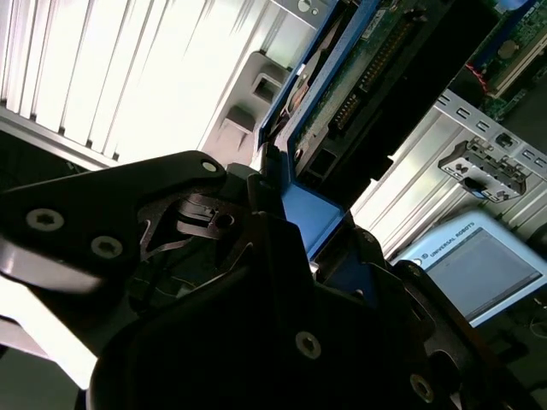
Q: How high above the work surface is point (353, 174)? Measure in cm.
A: ~33.4 centimeters
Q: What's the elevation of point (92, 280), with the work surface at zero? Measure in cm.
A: ~40.5 centimeters
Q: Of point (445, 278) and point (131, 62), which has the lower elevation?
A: Point (131, 62)
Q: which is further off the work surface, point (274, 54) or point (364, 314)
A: Point (364, 314)
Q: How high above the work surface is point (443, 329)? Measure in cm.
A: ~38.0 centimeters
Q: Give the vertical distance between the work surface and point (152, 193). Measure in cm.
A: ~37.6 centimeters
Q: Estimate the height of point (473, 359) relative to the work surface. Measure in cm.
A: ~39.1 centimeters
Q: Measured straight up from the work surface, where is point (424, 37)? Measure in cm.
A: ~33.0 centimeters
